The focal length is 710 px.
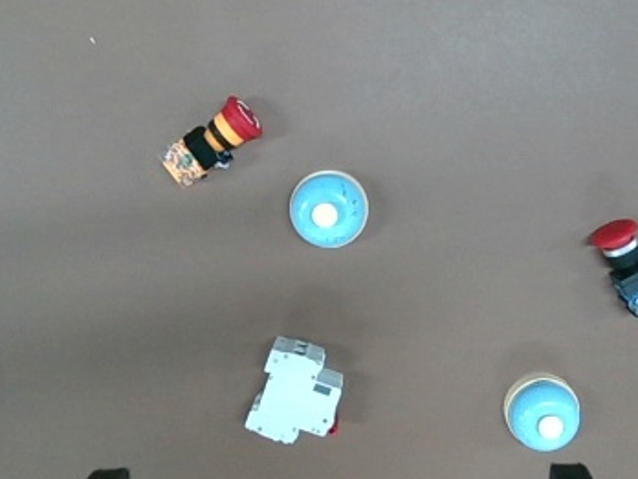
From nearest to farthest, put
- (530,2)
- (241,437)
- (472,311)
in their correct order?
(530,2) < (472,311) < (241,437)

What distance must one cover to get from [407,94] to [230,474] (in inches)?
14.43

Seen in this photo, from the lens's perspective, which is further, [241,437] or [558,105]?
[241,437]

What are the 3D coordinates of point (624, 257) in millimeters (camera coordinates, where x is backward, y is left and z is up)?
(-548, -245, -15)

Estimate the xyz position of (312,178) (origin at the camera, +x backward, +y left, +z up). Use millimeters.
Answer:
(-560, 4, 48)

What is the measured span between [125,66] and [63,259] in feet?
0.559

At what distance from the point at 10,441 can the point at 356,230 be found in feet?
1.201

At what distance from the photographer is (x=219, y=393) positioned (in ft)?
2.069

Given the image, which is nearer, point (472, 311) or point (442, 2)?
point (442, 2)

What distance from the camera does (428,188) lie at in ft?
1.901

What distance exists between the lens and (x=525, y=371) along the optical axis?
60.2cm

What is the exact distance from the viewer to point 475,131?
0.566 m

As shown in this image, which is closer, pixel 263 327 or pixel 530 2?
pixel 530 2

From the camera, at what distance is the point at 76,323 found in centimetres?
63.0

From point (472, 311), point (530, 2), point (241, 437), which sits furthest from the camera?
point (241, 437)

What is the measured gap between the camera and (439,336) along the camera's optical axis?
23.75 inches

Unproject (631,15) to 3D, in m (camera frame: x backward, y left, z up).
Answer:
(-0.536, -0.248, 0.178)

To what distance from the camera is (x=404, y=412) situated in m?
0.619

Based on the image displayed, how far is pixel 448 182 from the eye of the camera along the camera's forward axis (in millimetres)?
577

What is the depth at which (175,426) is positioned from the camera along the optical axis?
640mm

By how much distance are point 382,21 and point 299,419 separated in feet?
1.078

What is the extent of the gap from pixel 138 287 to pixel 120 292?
0.017 metres

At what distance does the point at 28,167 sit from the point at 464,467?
45.1cm
